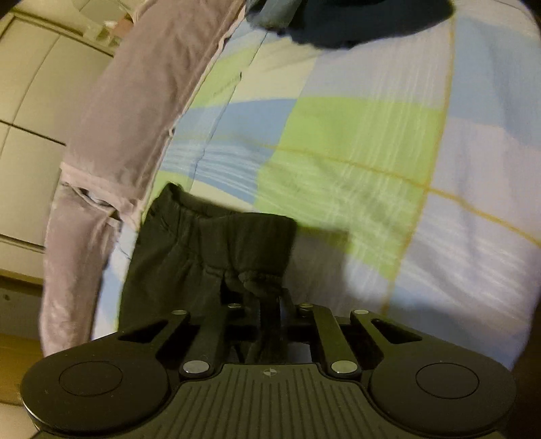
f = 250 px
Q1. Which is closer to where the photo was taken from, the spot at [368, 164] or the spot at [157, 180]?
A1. the spot at [368, 164]

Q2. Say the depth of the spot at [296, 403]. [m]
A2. 0.046 meters

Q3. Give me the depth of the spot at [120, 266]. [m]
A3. 0.523 meters

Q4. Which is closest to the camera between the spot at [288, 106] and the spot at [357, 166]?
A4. the spot at [357, 166]

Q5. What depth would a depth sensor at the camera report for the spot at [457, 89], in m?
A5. 0.135 meters

